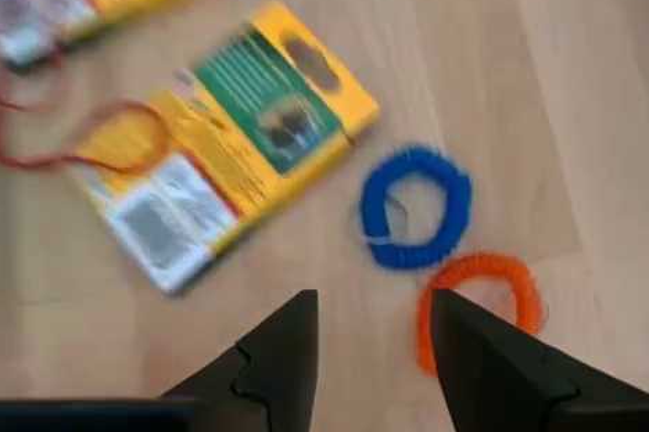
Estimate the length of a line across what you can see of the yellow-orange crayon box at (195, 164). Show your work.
Real size: about 11.6 cm
Opposite edges: (113, 230), (333, 55)
Size in the image = sqrt((333 - 113)^2 + (230 - 55)^2) = 281 px
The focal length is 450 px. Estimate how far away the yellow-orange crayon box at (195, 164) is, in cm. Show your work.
Distance = focal length * real size / size in the image = 450 * 11.6 / 281 = 18.6 cm
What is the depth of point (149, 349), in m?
0.179
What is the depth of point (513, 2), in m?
0.206
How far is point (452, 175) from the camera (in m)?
0.185
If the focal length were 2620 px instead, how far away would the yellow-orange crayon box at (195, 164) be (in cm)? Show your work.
Distance = focal length * real size / size in the image = 2620 * 11.6 / 281 = 108.2 cm
